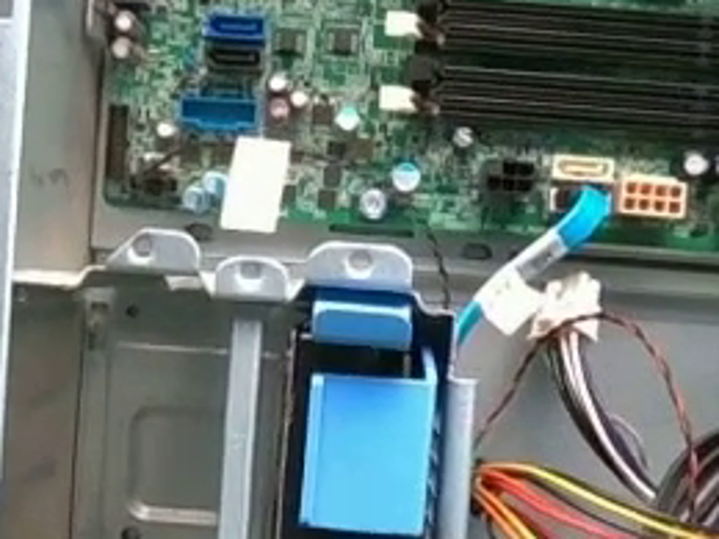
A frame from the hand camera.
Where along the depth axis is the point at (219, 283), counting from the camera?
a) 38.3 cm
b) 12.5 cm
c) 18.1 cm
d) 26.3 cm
c) 18.1 cm
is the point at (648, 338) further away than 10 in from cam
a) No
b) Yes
b) Yes
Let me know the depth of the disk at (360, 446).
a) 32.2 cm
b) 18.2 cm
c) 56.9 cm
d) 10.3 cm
b) 18.2 cm
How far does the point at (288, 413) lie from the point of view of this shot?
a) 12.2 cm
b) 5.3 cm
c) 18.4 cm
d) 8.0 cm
c) 18.4 cm
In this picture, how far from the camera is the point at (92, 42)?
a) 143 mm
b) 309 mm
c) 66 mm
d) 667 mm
b) 309 mm
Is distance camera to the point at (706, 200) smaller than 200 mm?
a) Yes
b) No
b) No
